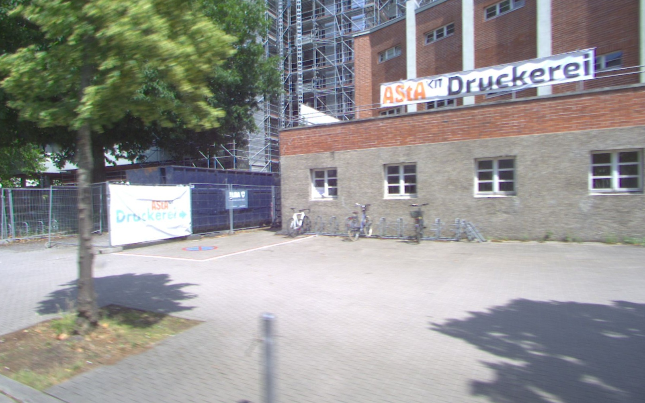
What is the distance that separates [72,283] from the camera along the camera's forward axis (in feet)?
22.7

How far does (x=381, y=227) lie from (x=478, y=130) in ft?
13.9

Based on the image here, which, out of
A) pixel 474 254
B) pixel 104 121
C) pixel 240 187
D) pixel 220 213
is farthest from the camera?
pixel 240 187

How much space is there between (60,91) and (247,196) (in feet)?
46.5

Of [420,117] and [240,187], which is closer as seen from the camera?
[420,117]

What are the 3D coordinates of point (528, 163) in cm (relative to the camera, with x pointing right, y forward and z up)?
(606, 1207, 108)

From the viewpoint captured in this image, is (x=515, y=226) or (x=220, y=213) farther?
(x=220, y=213)

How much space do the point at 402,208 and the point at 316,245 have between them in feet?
11.6

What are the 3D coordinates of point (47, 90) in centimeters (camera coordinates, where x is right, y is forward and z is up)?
(-286, 394, 111)

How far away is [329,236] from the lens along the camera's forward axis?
1425cm

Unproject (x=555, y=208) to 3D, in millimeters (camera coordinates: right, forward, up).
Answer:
(6666, 11781, -209)

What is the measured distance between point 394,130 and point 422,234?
3.85 meters

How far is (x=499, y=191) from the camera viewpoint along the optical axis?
41.5ft

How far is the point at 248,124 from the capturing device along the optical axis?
25.5m

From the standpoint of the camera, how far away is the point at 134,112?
14.8 ft

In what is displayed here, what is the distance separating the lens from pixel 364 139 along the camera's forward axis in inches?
564

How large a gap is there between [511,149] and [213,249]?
9349mm

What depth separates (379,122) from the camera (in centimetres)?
1409

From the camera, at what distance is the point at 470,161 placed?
12760mm

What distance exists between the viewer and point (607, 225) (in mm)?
11242

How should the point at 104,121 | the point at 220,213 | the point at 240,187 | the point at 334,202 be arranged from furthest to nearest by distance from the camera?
the point at 240,187
the point at 220,213
the point at 334,202
the point at 104,121

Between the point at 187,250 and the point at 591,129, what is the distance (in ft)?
38.6

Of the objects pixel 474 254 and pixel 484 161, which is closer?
pixel 474 254
